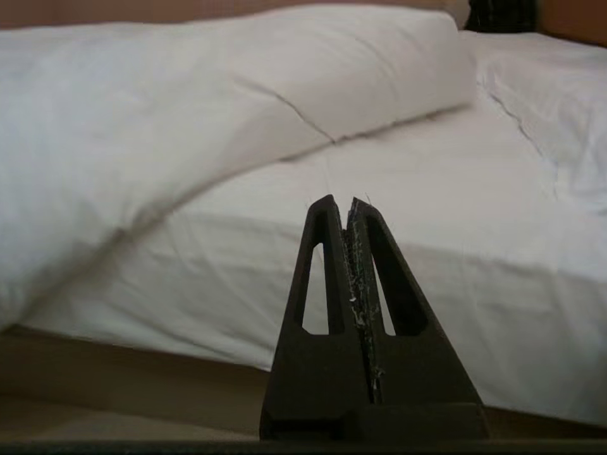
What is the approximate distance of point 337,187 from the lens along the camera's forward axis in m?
0.547

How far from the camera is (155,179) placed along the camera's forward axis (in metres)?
0.503

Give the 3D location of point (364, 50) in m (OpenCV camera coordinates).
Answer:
(0.095, -0.277, 0.634)

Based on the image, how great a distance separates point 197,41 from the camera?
0.665 metres

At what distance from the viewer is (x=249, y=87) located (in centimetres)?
56.5

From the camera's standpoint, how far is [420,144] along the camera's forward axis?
0.694 metres

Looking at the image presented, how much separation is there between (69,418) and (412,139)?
34.33 inches

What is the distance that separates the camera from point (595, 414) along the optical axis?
20.81 inches

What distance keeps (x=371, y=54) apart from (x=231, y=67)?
21.9cm

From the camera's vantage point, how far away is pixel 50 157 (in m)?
0.508

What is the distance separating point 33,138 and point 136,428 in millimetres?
602

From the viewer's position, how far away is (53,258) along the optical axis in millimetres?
508

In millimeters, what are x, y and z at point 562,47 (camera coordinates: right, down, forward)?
(875, -611, 1342)

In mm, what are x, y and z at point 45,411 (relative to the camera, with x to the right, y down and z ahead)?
(-533, 380, 849)

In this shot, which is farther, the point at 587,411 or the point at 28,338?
the point at 28,338

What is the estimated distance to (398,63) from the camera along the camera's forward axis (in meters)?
0.661

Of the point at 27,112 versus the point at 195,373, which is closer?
the point at 27,112

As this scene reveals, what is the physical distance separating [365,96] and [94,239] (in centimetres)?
44.2

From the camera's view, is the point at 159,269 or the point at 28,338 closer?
the point at 159,269

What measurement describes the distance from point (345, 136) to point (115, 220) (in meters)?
0.368

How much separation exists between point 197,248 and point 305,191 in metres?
0.156
